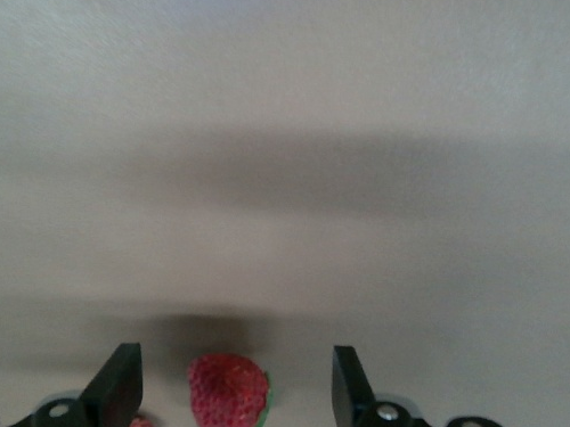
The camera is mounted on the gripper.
How far to the left or right of where the gripper is pointing is the strawberry at x=229, y=393 in inches? Answer: 0.2 to the left
Looking at the wrist camera feed, what's the up/down separation between the strawberry at x=229, y=393 and the gripper's pointing line in inches? Answer: 0.5 down
